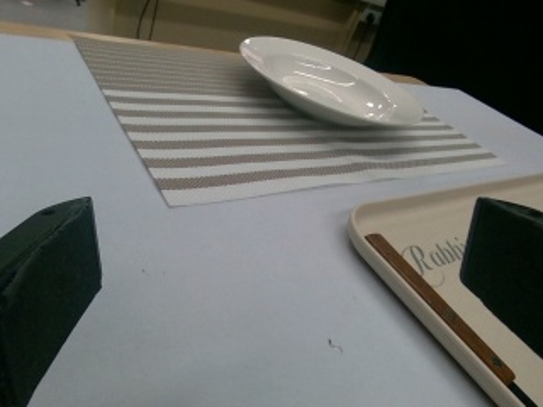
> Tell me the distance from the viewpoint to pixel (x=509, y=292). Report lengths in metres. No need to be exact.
0.09 metres
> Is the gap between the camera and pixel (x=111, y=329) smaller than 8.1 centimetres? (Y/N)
N
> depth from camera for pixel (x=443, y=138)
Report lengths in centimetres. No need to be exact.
49 centimetres
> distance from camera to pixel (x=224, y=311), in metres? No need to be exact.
0.17 metres
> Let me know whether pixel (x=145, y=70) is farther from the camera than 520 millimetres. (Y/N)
N
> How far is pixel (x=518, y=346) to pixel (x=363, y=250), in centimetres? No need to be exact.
10 centimetres
